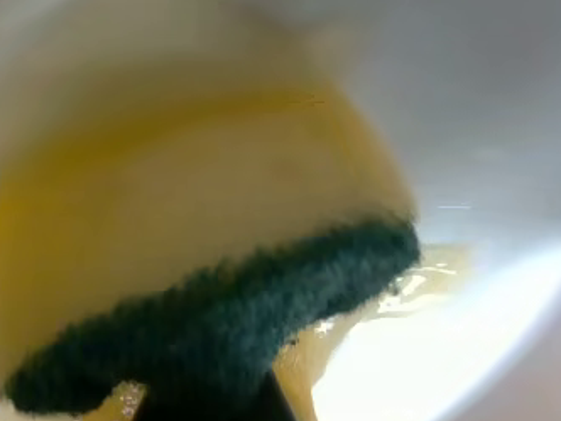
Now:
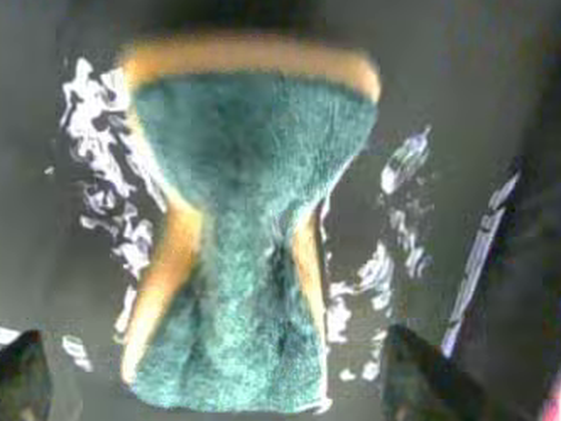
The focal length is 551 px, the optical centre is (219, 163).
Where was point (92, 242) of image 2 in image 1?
out of view
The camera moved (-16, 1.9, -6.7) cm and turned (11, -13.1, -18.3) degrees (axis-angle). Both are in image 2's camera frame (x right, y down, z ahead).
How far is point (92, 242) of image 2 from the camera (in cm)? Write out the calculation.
Same point in image 1: out of view, so can't triangulate
Depth by eye ≈ 15.5 cm
